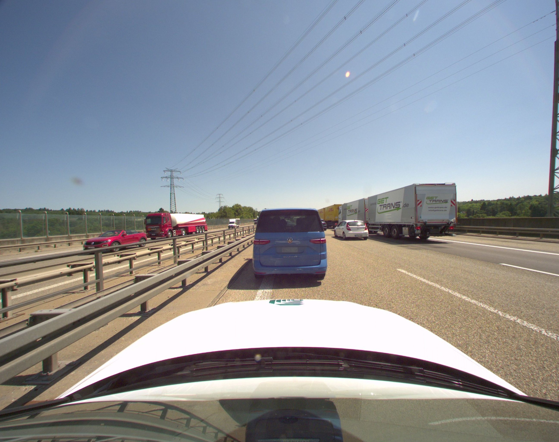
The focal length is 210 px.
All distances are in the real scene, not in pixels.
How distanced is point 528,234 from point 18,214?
135ft

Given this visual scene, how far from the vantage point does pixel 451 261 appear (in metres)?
7.34

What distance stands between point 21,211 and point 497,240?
37.7m

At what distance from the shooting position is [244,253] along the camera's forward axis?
9240 millimetres

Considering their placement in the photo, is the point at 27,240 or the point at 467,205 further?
the point at 27,240

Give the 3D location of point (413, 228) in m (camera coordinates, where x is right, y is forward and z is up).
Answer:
(8.67, 13.88, -0.58)

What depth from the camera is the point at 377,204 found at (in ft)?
59.7

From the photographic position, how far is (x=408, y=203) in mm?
13716

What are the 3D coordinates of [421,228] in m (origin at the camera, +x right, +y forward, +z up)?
(8.78, 13.25, -0.55)

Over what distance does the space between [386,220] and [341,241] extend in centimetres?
483

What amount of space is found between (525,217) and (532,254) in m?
9.60

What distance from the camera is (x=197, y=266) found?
4.55 m

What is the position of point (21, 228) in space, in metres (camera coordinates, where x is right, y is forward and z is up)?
(-23.60, 18.85, -0.82)

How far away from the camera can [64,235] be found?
73.7 ft

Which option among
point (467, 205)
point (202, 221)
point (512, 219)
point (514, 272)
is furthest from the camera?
point (202, 221)

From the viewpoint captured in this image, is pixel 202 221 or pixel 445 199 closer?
pixel 445 199

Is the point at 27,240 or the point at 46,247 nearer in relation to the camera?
the point at 27,240

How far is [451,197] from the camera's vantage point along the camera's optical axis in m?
12.8

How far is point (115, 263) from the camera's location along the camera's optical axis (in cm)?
593

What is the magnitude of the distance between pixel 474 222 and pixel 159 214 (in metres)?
34.4

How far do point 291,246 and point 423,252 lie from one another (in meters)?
7.44

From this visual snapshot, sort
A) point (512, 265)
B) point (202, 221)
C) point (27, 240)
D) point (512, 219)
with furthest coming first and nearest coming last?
point (202, 221), point (27, 240), point (512, 219), point (512, 265)

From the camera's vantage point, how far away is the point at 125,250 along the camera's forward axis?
48.2ft
